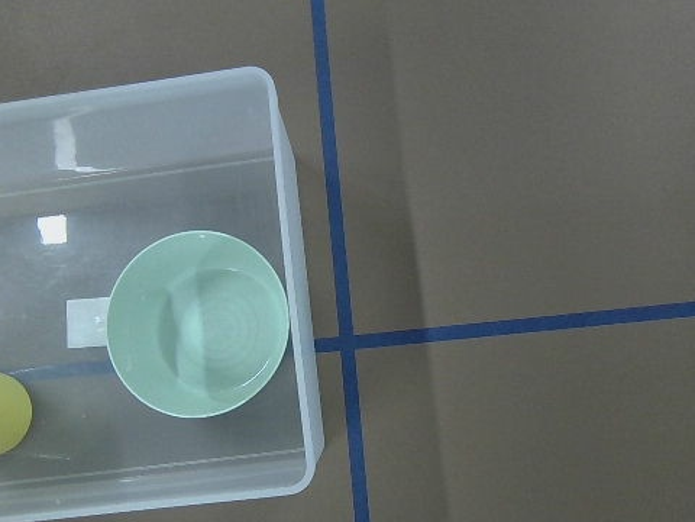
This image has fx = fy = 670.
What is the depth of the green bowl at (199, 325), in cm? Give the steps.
True size ≈ 12.2 cm
Edges: (197, 231), (197, 418)
Size in pixels = 418 - 231 = 187 px
Distance from the camera = focal length · true size / size in pixels = 670 · 12.2 / 187 = 43.7 cm
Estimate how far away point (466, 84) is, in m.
0.483
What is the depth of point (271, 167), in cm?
48.6
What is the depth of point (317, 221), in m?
0.480
